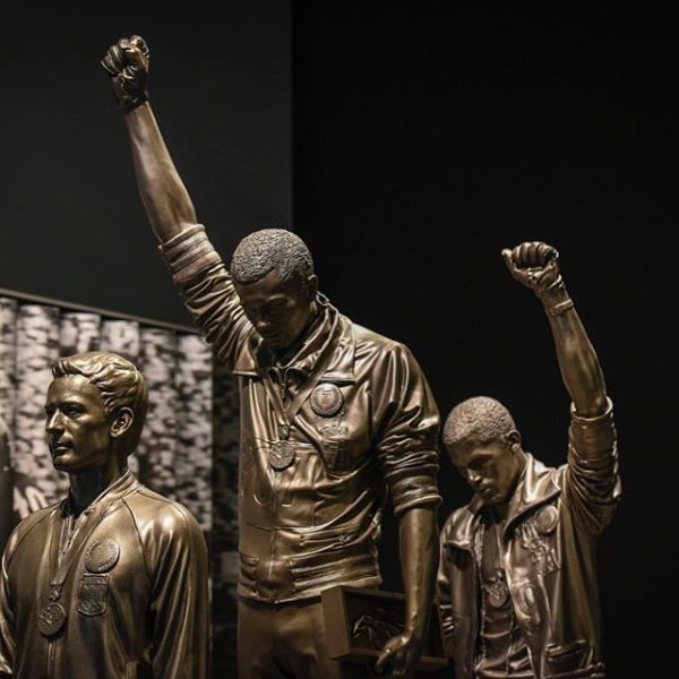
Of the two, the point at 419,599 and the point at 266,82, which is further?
the point at 266,82

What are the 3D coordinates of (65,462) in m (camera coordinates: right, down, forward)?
(-0.75, 0.33, 4.97)

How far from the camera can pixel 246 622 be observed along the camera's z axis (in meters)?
5.10

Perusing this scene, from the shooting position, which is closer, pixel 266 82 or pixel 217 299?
pixel 217 299

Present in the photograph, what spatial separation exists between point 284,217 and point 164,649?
14.5ft

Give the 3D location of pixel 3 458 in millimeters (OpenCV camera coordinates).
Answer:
(-1328, 473, 7242)

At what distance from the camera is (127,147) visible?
8406 millimetres

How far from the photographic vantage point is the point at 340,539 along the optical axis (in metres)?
5.01

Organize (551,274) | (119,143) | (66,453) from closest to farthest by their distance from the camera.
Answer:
(66,453), (551,274), (119,143)

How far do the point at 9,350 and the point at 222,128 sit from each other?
1.95 metres

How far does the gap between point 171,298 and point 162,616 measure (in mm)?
3747

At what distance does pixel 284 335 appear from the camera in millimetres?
5184

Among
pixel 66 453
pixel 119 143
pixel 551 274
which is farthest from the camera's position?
pixel 119 143

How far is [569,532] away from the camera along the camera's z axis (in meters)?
7.18

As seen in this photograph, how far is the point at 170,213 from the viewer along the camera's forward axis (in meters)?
5.57

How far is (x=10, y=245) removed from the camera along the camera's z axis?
7.89 metres

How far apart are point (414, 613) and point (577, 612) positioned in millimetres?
2203

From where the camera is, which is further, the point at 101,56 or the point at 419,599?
the point at 101,56

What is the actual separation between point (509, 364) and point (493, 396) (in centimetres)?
18

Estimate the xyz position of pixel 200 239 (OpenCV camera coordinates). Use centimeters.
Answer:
(-42, -30, 555)

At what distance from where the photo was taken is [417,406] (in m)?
5.20

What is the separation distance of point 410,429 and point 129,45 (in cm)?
152

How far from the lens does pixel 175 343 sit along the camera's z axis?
818cm
